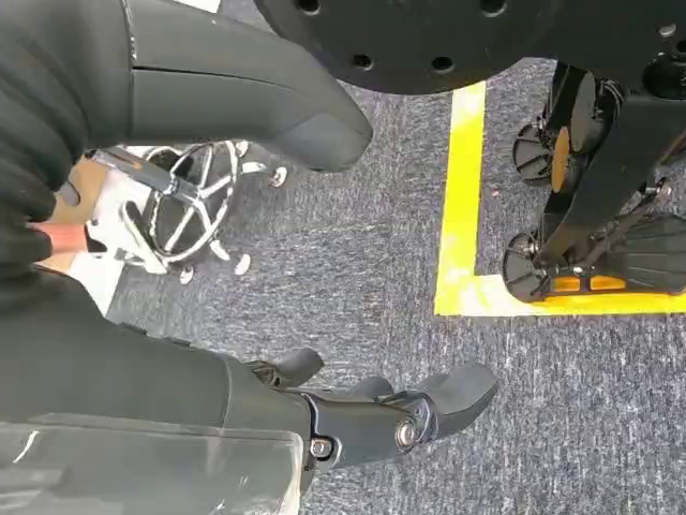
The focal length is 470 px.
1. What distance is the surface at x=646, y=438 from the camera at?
~17.2 inches
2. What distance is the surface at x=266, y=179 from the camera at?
~37.8 inches
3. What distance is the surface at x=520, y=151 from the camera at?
~24.5 inches
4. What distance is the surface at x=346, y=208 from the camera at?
~31.4 inches
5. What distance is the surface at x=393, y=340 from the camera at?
~25.8 inches
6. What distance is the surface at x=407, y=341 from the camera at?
~25.3 inches
